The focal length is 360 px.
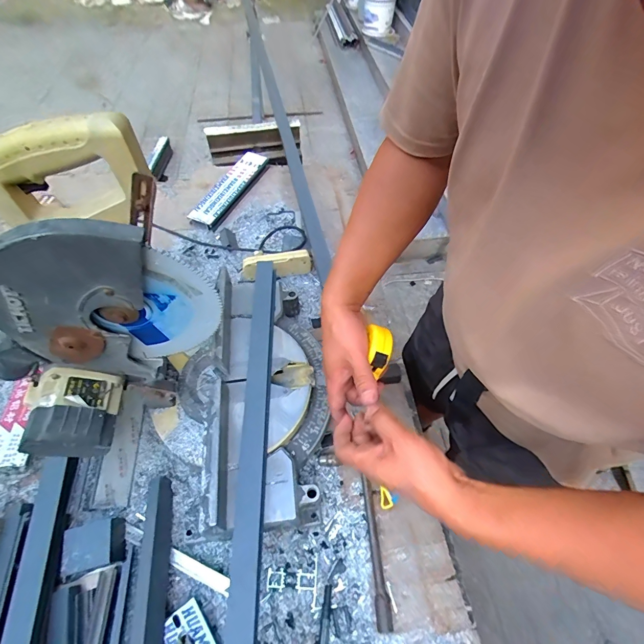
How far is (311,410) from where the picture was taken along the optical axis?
2.129 ft

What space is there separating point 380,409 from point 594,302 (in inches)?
9.64

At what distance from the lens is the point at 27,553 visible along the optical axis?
54.9 cm

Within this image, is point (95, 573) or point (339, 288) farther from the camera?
point (95, 573)

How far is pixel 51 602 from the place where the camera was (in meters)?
0.523

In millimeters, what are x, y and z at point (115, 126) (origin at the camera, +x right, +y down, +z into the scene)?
(-201, -190, 349)

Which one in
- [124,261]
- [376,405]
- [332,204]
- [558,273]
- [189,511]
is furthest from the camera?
[332,204]

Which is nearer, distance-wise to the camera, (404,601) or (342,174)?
(404,601)

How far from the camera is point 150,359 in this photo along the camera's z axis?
551 mm

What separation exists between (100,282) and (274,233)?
0.627m

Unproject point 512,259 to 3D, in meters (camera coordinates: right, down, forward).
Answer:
(0.152, -0.050, 0.286)

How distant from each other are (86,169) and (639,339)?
0.500 m

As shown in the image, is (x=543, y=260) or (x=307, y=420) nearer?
(x=543, y=260)

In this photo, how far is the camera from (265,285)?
0.751 m

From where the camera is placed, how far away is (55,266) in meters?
0.361

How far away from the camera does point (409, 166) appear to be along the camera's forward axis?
0.443 m

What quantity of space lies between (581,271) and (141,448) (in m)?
0.697

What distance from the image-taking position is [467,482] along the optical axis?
14.31 inches

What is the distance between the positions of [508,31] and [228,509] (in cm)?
61.5

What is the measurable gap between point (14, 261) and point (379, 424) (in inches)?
16.10

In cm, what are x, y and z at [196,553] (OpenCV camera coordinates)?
(-20.2, 37.2, 57.5)

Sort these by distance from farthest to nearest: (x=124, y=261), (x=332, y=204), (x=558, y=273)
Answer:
(x=332, y=204) → (x=124, y=261) → (x=558, y=273)

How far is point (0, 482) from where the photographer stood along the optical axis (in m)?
0.620
